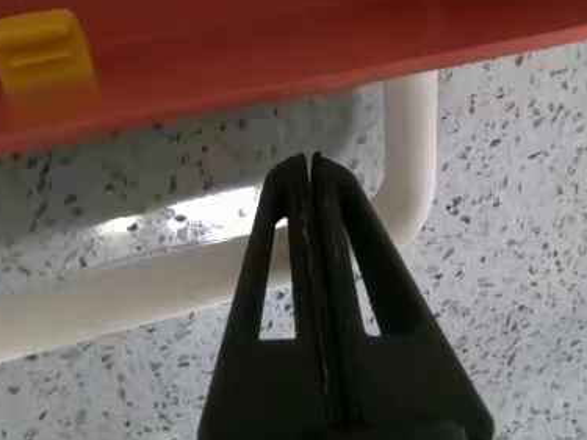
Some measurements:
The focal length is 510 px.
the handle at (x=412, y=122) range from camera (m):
0.135
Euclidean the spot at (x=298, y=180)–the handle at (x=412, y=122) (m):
0.044
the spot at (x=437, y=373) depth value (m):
0.072
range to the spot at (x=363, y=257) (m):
0.095
